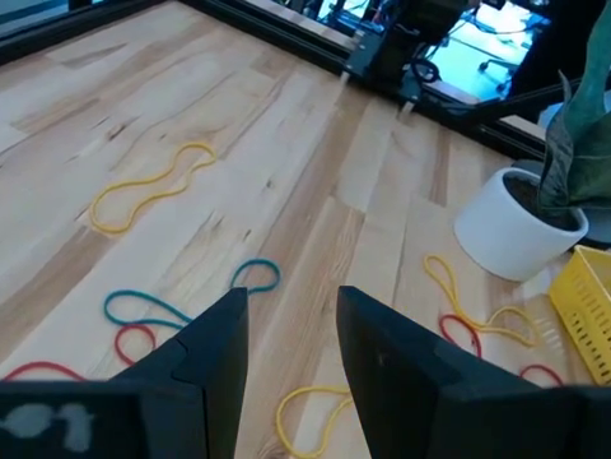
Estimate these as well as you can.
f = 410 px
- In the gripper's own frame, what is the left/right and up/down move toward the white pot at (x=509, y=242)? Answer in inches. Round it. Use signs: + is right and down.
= +9, +3
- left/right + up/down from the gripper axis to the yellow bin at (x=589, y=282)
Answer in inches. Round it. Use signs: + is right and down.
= +11, +4
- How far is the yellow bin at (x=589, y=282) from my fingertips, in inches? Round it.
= 15
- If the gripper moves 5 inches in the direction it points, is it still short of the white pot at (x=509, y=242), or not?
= yes
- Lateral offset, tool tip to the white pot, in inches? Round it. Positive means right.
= +9
